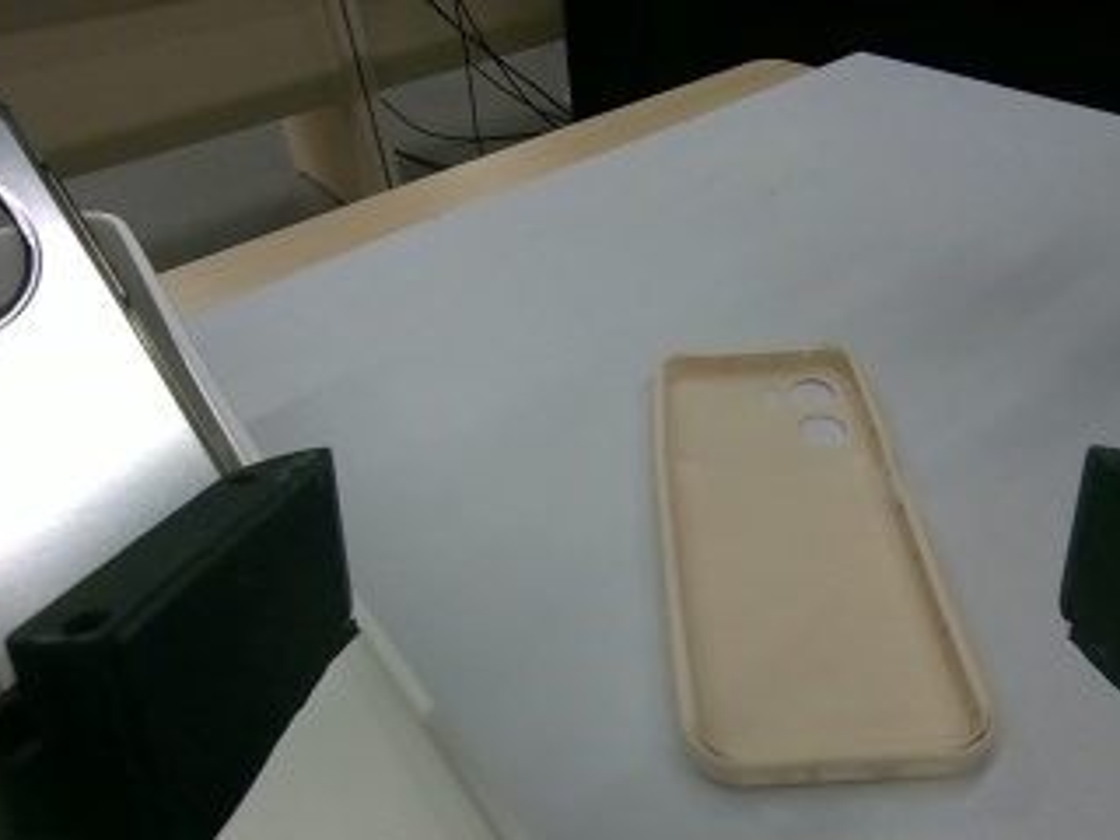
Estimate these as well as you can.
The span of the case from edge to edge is 84 mm.
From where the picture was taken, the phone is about 219 mm away.
